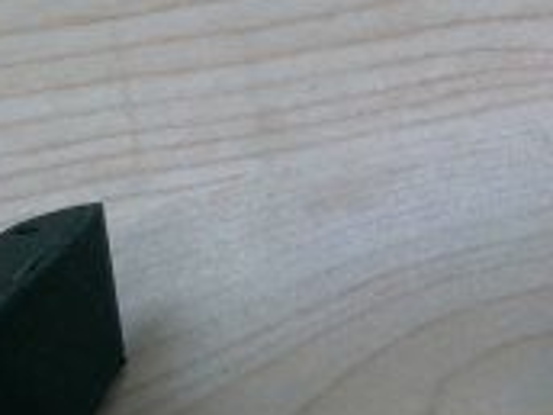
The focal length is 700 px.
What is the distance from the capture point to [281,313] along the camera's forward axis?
0.105 m

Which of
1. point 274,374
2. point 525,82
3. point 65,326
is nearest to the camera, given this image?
point 65,326

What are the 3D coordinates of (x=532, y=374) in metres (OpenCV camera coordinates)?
(0.037, 0.024, 0.097)

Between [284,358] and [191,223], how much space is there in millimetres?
27

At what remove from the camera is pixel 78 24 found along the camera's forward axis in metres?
0.135

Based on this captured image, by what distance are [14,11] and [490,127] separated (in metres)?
0.089

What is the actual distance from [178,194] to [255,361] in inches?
1.22

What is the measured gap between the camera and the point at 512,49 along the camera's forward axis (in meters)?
0.125

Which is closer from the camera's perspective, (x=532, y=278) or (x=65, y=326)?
(x=65, y=326)

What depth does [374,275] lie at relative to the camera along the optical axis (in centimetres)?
10.6

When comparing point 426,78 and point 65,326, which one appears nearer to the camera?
point 65,326

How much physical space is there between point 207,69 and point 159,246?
35 mm

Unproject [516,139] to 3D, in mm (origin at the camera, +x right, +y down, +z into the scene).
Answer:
(41, -11, 116)

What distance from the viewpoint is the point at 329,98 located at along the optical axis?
12.3 cm

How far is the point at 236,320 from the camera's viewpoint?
4.12 inches

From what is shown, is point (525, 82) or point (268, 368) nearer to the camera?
point (268, 368)

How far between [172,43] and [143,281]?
46 millimetres

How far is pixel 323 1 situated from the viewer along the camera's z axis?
133 millimetres

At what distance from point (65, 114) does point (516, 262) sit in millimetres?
79

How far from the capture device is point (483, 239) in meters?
0.108

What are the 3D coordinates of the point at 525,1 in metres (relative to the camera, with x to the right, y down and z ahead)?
(0.047, -0.039, 0.130)

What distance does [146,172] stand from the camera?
119mm

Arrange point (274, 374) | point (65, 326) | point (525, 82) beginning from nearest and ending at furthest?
1. point (65, 326)
2. point (274, 374)
3. point (525, 82)
